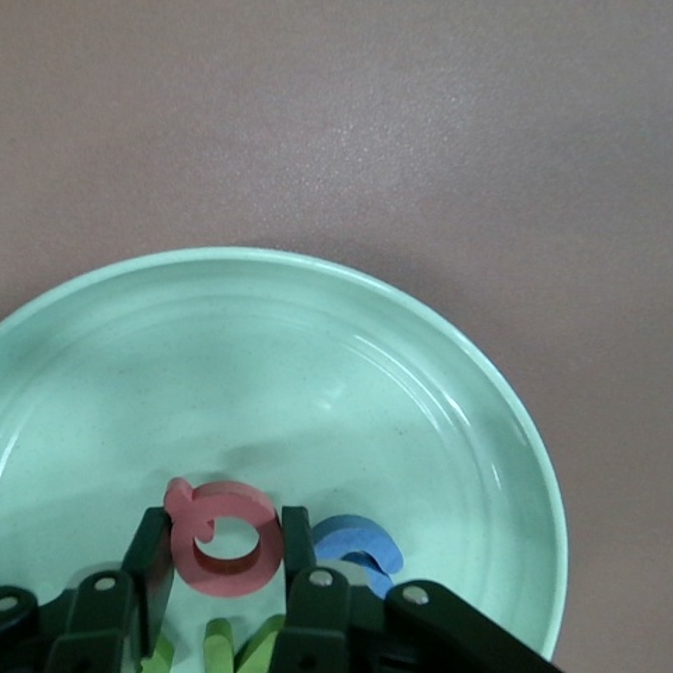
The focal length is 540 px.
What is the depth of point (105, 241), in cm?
16.3
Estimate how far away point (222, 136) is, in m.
0.159
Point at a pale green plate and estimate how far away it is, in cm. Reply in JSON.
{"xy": [230, 349], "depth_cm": 16.5}
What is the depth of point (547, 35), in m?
0.156
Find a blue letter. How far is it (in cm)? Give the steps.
Position in the image: (359, 541)
Opposite edges: (317, 523), (399, 572)
Apparent size = sqrt((399 - 317)^2 + (572 - 523)^2) = 96 px
Physical size: about 3.1 cm
Depth = focal length * physical size / apparent size = 540 * 3.1 / 96 = 17.4 cm
